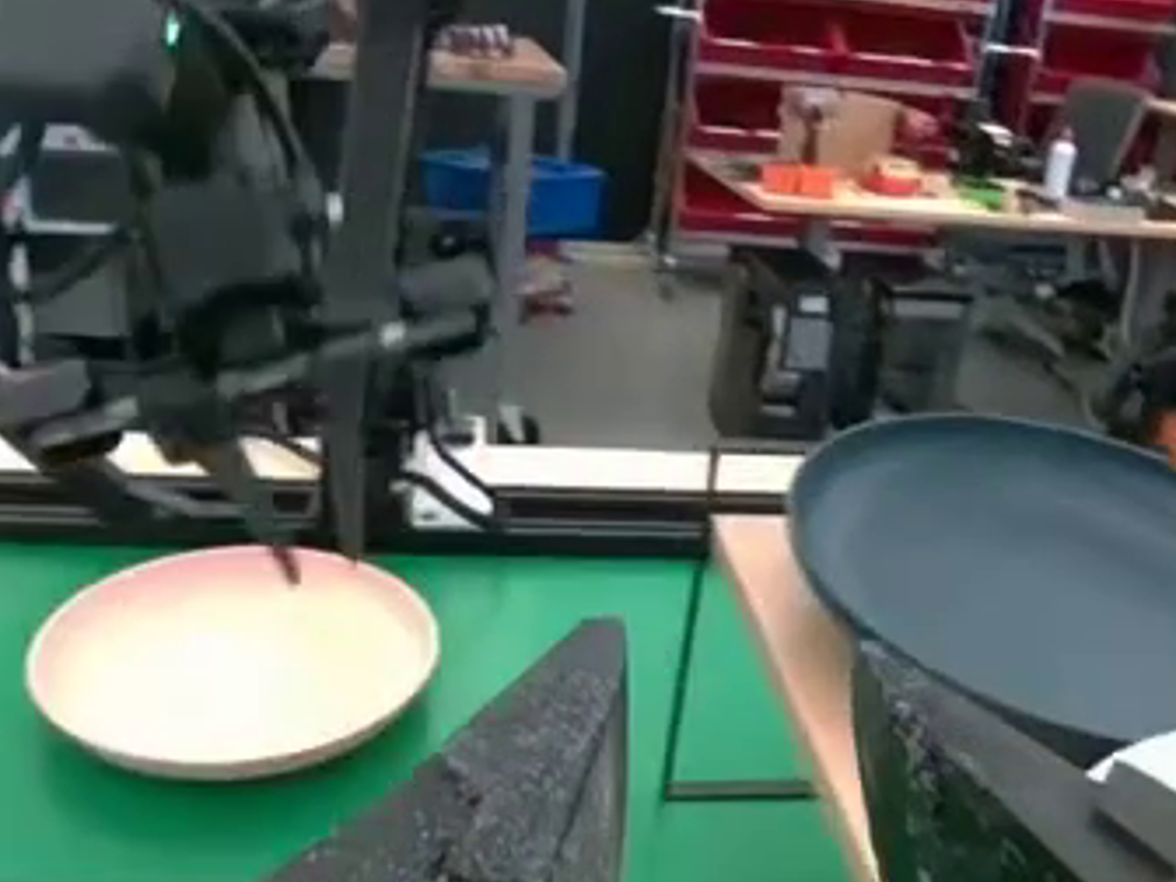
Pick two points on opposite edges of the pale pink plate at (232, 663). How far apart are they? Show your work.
Real size ≈ 18.8 cm
Opposite edges: (26, 663), (435, 663)
Apparent size = 435 - 26 = 409 px
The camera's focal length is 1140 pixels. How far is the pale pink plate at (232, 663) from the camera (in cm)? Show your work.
Distance from the camera = focal length * real size / apparent size = 1140 * 18.8 / 409 = 52.4 cm
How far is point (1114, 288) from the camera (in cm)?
357.4
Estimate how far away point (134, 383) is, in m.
0.429
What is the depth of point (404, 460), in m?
0.716
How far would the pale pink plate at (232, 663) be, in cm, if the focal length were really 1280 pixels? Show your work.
Distance from the camera = focal length * real size / apparent size = 1280 * 18.8 / 409 = 58.8 cm
